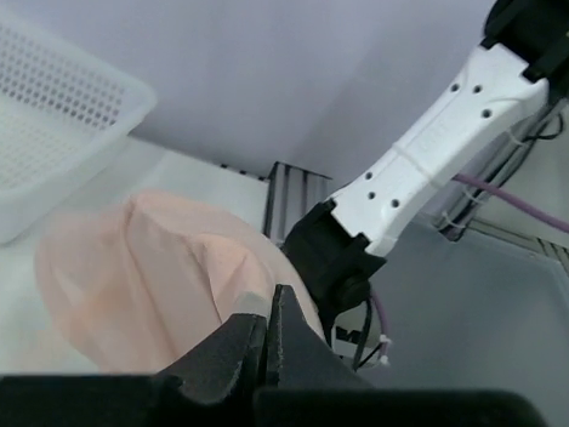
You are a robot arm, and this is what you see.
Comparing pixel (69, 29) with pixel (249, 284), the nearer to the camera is pixel (249, 284).
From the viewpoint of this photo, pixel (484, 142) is 15.6 inches away.
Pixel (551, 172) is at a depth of 32.4 inches.
